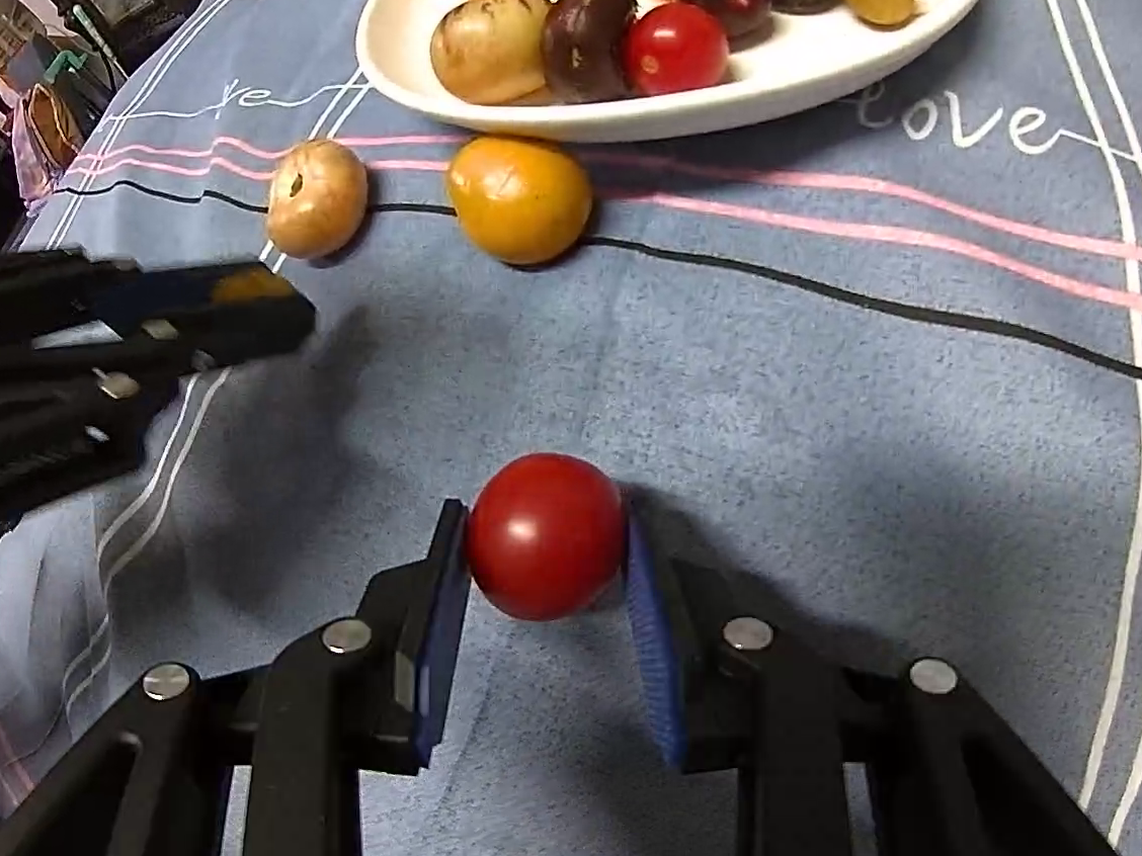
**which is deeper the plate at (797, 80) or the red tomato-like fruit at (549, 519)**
The plate

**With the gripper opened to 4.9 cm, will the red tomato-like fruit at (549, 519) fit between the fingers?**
Yes

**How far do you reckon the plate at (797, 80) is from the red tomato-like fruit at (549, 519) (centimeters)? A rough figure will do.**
Roughly 11 cm

